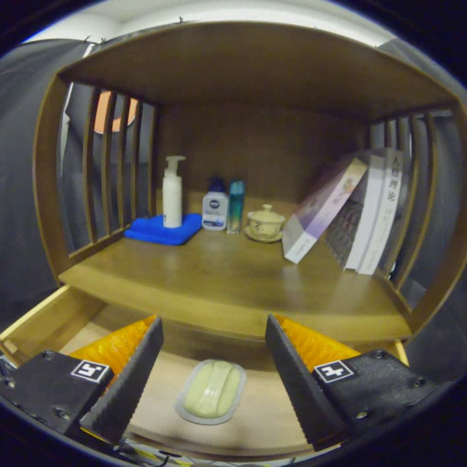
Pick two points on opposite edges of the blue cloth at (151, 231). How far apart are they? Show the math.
Real span ≈ 16.9 cm
Endpoints: (124, 233), (199, 228)
Span in the image = √((199 - 124)² + (233 - 228)²) = 75 px
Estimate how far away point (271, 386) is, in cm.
20.7
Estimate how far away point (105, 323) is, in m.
0.31
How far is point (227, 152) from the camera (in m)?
0.46
